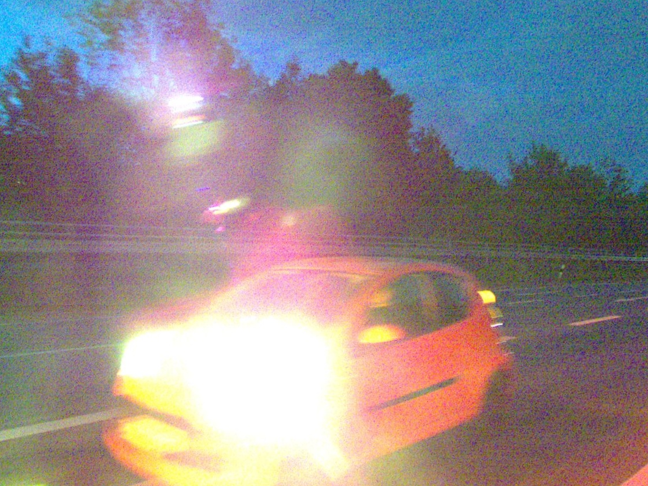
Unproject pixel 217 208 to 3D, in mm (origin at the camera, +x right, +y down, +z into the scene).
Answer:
(-4207, -1314, 22477)

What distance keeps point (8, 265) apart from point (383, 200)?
1970 cm

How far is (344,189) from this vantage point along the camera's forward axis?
27.8 m

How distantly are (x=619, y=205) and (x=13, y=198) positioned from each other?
63.5 metres

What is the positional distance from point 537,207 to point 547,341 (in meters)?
36.3

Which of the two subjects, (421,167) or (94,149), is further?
(421,167)

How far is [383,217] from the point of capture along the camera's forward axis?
30.2 meters

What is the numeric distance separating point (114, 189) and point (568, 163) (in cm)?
4393

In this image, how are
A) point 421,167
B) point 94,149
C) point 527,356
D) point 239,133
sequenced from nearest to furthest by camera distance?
point 527,356 → point 94,149 → point 239,133 → point 421,167

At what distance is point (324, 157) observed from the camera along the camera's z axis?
25703mm

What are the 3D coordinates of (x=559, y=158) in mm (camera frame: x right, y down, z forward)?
(19393, -6862, 52787)

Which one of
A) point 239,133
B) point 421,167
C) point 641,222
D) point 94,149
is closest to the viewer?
point 94,149

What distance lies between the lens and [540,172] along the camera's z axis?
52.6 metres

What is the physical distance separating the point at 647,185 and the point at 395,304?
8058 centimetres

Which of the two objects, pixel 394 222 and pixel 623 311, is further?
pixel 394 222

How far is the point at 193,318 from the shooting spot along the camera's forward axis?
4.30m

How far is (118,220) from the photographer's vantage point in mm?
19044

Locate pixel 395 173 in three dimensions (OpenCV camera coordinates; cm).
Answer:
(329, -319, 2864)

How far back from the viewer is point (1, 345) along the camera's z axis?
838 cm

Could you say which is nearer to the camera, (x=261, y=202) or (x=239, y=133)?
(x=239, y=133)

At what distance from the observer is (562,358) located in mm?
9099

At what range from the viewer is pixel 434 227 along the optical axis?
3616cm

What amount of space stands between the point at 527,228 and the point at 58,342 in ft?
127
